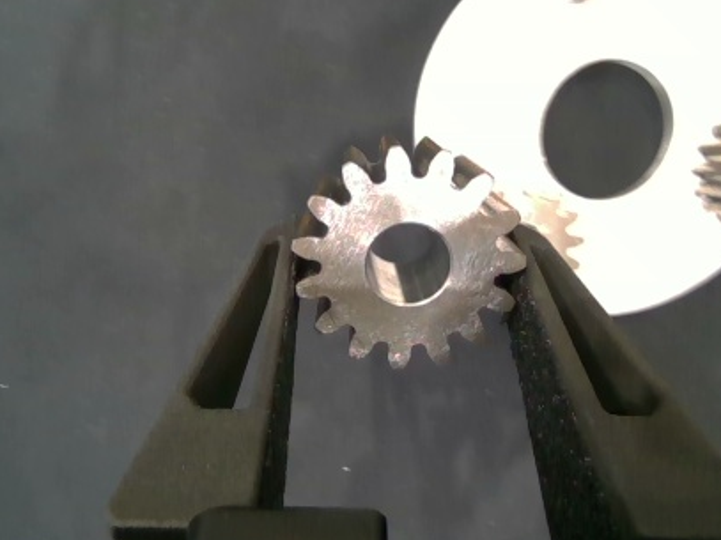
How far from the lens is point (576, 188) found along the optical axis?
21.6 cm

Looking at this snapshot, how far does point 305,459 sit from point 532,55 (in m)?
0.177

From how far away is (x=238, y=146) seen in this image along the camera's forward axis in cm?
21.1

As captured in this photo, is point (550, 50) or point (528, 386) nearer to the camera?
point (528, 386)

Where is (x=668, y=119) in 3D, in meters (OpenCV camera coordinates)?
(0.113, -0.055, 0.210)

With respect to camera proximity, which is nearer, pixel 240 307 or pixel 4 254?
pixel 240 307

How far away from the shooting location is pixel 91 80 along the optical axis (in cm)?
20.5

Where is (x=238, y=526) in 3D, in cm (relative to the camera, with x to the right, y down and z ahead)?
(-1.3, 2.8, 6.2)

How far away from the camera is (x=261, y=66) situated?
0.206 meters

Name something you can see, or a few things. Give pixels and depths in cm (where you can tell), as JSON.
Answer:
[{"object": "silver planetary gear", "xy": [404, 268]}, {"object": "white carrier disc", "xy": [493, 62], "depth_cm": 20.1}]

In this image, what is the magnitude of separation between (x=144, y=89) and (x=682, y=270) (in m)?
0.210

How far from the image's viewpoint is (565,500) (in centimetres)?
8.3

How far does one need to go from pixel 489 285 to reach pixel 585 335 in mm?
20

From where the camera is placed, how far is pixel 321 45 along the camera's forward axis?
8.08 inches

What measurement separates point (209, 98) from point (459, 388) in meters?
0.148

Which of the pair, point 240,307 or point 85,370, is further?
point 85,370

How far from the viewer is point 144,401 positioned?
0.228 metres

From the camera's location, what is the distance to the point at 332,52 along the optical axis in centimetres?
20.6
